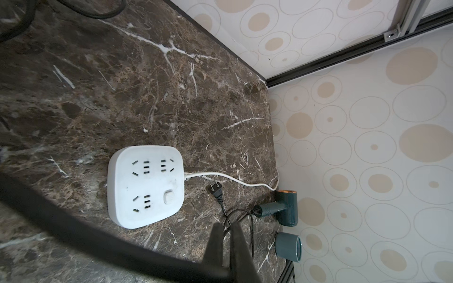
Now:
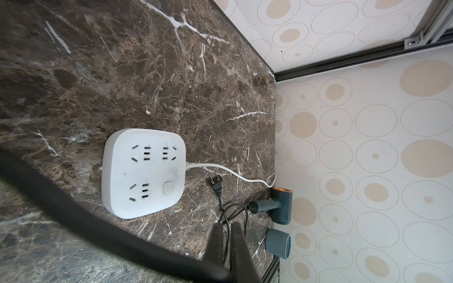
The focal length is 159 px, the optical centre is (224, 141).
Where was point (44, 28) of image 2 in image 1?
[52, 71]
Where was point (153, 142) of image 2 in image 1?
[151, 156]
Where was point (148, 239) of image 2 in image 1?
[154, 249]
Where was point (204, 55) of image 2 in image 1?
[194, 72]
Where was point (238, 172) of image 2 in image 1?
[238, 178]
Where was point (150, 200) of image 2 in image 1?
[153, 209]
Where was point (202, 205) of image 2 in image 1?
[204, 212]
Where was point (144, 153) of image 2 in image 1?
[144, 167]
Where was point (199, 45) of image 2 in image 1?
[188, 64]
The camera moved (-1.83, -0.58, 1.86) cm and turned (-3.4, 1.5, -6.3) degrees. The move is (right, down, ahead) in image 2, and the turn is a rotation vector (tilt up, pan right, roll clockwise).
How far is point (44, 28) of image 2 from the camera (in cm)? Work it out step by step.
Match in image 1: (52, 71)
Lens distortion: small, but non-square pixels can throw off triangulation
Depth ≈ 14.5 cm
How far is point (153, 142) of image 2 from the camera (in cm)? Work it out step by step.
Match in image 1: (151, 156)
Lens distortion: small
Without the rotation = (151, 156) rotated by (3.4, -1.5, 6.3) degrees = (145, 138)
Parallax in x = 145 - 153 = -8 px, too small to triangulate
Depth ≈ 20.0 cm
